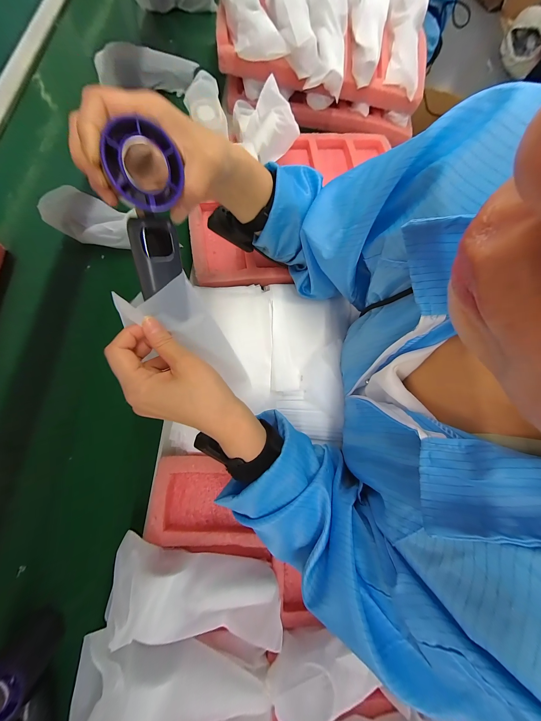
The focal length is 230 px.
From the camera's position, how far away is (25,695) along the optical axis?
0.227 meters

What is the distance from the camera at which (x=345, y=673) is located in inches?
9.56

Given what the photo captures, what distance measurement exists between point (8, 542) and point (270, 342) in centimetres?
44.9

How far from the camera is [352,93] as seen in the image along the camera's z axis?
0.474 m

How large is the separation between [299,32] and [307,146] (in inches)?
5.80

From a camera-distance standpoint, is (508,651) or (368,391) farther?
(368,391)

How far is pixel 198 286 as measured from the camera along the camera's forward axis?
386 millimetres

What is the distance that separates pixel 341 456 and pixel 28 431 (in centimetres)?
43.4

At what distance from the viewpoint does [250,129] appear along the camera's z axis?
1.326ft

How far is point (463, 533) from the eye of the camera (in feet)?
0.422

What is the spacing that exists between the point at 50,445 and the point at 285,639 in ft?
1.233

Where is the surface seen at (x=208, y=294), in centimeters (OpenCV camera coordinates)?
(-10.2, -10.9, 38.6)

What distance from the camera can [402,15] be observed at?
443 mm

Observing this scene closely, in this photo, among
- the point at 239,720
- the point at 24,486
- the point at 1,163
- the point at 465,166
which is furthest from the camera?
the point at 1,163

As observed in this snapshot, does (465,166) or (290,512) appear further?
(290,512)

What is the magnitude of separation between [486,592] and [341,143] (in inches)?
27.55

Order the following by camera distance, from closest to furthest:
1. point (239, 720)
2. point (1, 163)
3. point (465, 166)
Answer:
point (465, 166), point (239, 720), point (1, 163)

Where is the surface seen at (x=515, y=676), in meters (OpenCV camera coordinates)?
(0.122, 0.158, 0.117)

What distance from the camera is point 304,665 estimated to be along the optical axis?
9.23 inches

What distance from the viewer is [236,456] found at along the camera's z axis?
0.719 ft

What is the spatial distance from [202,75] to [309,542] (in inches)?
27.87

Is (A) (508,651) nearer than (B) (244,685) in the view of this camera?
Yes

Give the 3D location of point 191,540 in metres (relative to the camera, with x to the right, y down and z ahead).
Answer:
(-0.097, 0.219, 0.285)
